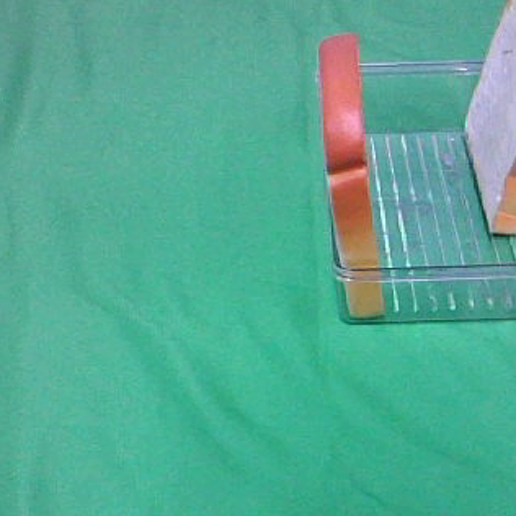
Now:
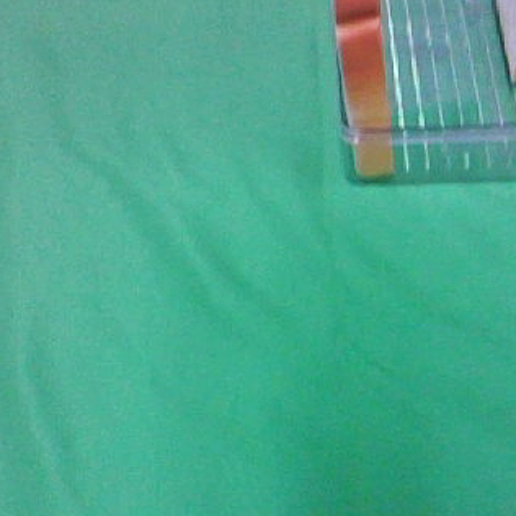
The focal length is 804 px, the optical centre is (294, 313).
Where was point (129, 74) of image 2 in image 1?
[139, 227]
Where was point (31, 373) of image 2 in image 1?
[33, 506]
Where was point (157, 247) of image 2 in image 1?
[160, 383]
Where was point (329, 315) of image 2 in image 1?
[325, 448]
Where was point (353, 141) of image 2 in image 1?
[345, 280]
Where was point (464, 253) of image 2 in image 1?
[454, 389]
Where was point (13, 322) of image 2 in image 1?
[18, 456]
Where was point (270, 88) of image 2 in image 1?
[269, 239]
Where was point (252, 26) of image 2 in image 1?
[252, 185]
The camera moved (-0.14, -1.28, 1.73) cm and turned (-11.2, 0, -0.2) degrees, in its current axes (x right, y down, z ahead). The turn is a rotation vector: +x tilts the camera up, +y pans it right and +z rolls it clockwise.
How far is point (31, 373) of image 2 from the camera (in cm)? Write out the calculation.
Same point in image 1: (33, 506)
Lens distortion: small
Without the rotation = (33, 506) rotated by (11.2, 0, 0.2) degrees = (40, 344)
Shift in y = 344 - 373 = -29 px
Pixels from centre = 344 - 313 = 31 px
Depth = (focal length * move down - pixels from centre * move ahead) / shift = (804 * (-1.28) - 31 * 1.73) / (-29) = (-1029.12 - 53.63) / (-29) = -1082.75 / (-29) = 37.3 cm
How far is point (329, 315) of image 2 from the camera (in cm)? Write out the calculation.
Same point in image 1: (325, 448)
Lens distortion: small
Without the rotation = (325, 448) rotated by (11.2, 0, 0.2) degrees = (324, 290)
Shift in y = 290 - 315 = -25 px
Pixels from centre = 290 - 313 = -23 px
Depth = (focal length * move down - pixels from centre * move ahead) / shift = (804 * (-1.28) - (-23) * 1.73) / (-25) = (-1029.12 - (-39.79)) / (-25) = -989.33 / (-25) = 39.6 cm
